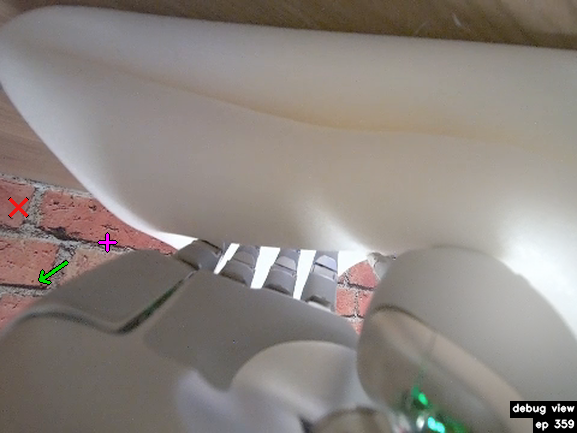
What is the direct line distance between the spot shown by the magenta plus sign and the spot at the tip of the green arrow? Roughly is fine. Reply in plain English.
Straight line: 9 cm.
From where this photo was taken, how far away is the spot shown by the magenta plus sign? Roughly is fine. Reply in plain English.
It's roughly 42 cm from the lens.
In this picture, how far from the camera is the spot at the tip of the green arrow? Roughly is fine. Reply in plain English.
Its depth is about 38 cm.
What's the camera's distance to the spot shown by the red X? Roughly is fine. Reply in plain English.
About 38 cm.
